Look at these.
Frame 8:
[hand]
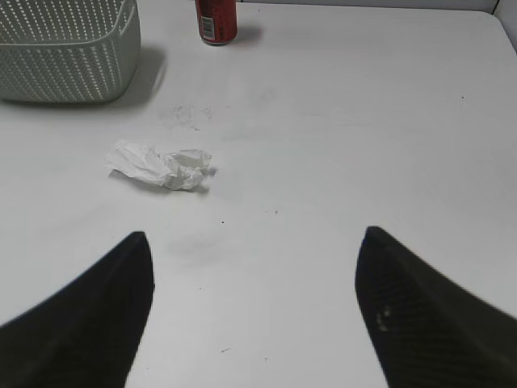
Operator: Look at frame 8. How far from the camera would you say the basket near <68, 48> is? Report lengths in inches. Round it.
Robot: 16 in
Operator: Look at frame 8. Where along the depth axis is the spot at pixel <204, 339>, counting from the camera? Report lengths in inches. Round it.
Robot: 12 in
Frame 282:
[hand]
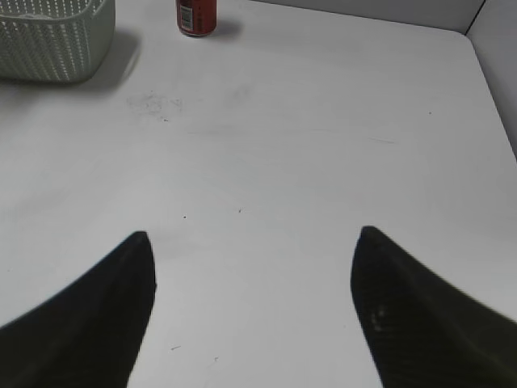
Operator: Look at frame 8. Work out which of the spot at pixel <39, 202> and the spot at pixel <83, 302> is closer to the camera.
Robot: the spot at pixel <83, 302>
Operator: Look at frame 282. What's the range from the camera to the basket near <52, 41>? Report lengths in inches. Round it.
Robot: 16 in
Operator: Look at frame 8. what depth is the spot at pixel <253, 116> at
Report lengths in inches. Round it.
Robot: 18 in
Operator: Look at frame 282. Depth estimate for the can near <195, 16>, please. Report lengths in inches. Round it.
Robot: 21 in
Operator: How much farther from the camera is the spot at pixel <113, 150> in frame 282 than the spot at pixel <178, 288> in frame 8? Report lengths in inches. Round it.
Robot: 3 in
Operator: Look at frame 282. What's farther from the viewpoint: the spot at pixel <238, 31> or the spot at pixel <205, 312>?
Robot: the spot at pixel <238, 31>
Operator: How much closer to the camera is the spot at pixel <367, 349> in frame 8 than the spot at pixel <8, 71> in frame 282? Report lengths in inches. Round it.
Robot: 6 in
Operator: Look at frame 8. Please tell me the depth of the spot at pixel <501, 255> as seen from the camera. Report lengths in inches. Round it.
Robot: 13 in
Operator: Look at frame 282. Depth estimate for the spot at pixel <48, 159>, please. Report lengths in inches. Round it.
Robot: 16 in
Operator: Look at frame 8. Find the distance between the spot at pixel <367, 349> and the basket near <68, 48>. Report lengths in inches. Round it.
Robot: 15 in
